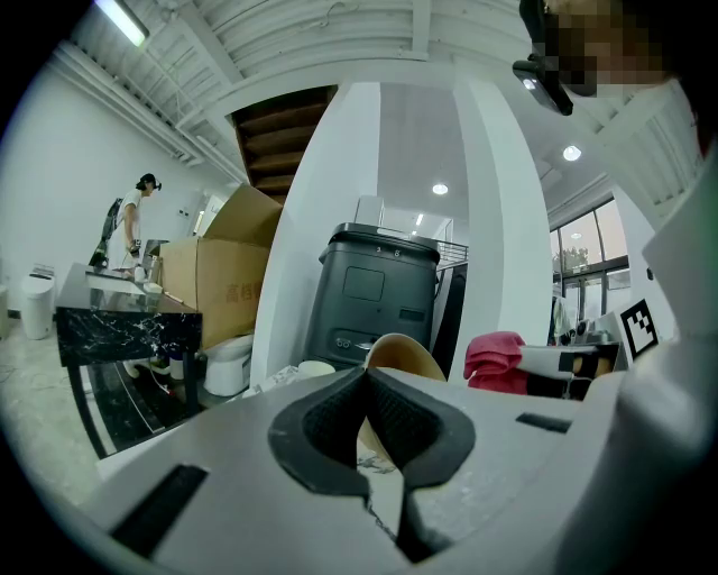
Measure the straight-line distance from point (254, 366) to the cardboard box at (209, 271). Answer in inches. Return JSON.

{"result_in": 18.6}

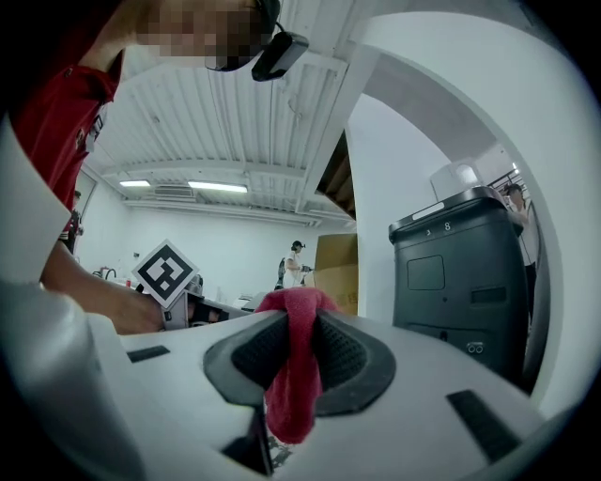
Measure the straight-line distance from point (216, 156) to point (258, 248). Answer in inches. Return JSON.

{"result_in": 91.8}

